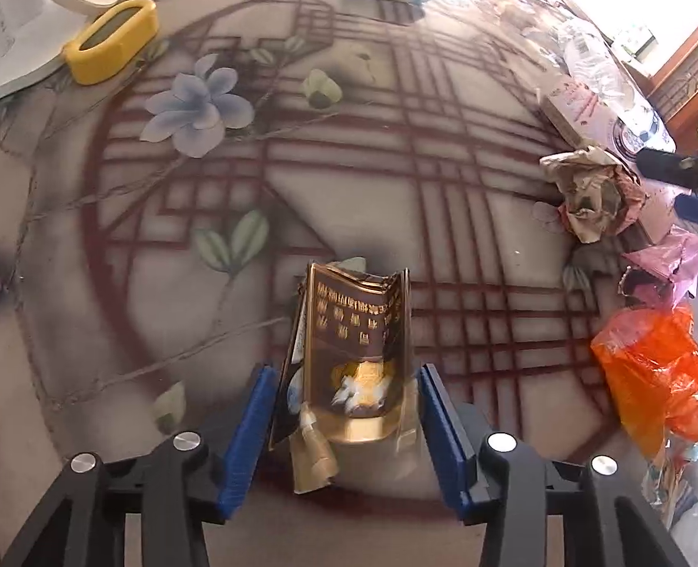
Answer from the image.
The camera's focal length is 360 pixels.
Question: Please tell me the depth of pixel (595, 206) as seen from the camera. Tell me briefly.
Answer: Estimated at 17.9 centimeters.

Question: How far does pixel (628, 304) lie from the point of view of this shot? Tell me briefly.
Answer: Somewhere near 20.2 centimeters.

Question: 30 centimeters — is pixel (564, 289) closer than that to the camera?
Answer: Yes

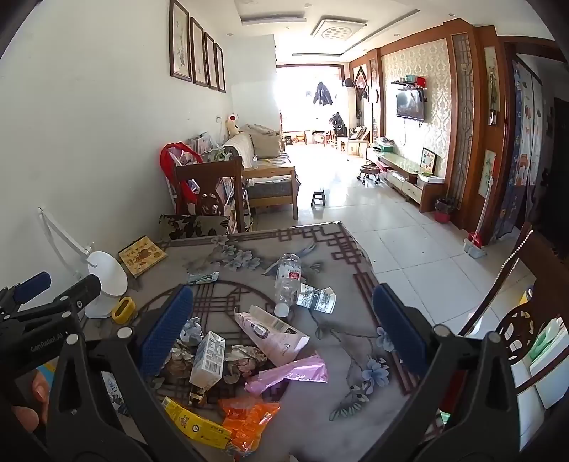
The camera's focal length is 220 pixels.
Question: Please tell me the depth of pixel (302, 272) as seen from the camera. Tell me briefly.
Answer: Estimated at 59.2 centimeters.

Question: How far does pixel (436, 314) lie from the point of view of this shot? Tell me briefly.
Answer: Somewhere near 111.1 centimeters.

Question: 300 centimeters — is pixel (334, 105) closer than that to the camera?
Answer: No

